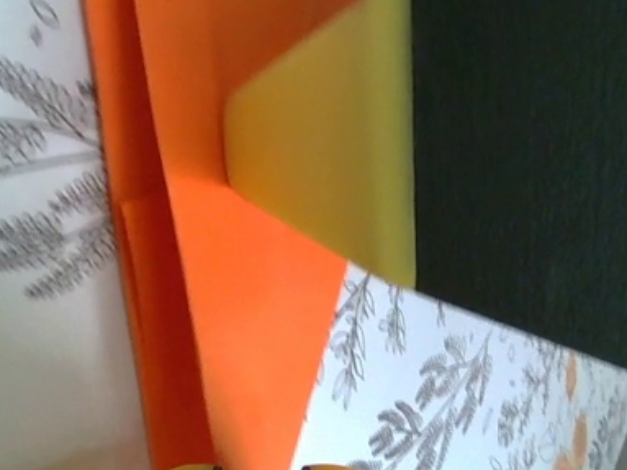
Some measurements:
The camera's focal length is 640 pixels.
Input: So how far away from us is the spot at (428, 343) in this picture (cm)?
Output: 18.8 cm
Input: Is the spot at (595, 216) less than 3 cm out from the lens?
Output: No
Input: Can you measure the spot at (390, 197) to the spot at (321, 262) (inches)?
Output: 2.5 in
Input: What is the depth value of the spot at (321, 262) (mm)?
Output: 139 mm
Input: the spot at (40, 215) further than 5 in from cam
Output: No
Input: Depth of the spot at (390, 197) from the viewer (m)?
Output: 0.076 m
